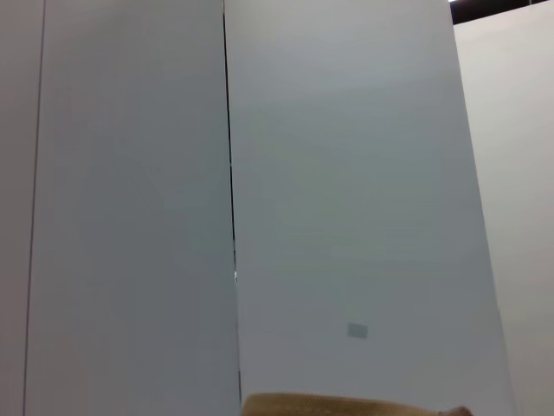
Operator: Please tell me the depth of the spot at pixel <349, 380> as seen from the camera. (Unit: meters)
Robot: I'd estimate 0.777 m.
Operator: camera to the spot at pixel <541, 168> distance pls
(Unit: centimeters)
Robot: Around 175.1 cm.
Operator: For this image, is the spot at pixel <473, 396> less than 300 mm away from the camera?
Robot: No.
